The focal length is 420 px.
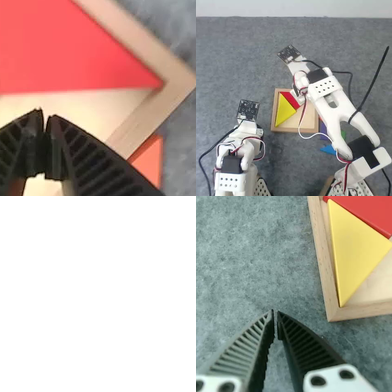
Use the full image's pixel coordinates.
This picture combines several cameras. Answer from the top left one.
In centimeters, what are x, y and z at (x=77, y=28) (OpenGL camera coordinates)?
(-0.8, 2.8, -16.3)

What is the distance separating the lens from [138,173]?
10.3cm

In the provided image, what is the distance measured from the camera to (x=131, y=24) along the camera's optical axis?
0.544 feet

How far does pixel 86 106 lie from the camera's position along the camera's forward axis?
17.9 centimetres

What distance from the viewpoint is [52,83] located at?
168mm

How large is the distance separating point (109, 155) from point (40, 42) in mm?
70

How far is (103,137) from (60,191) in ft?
0.097

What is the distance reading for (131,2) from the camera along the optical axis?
17.2 centimetres

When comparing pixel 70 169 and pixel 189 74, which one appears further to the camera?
pixel 189 74

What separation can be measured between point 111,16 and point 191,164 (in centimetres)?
7.7

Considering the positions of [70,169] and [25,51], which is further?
[25,51]

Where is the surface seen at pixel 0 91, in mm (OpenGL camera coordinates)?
(-39, 2, -166)

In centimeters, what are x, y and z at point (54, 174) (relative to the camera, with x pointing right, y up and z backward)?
(-1.2, -2.1, -11.6)

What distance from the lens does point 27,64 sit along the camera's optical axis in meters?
0.165

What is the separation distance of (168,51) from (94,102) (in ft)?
0.122

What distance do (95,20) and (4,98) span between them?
5.0 centimetres

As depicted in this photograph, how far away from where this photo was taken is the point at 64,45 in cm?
16.4

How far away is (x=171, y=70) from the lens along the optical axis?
17.3 centimetres

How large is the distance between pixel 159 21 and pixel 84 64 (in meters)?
0.037

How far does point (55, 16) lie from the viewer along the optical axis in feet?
0.528

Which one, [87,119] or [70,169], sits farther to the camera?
[87,119]
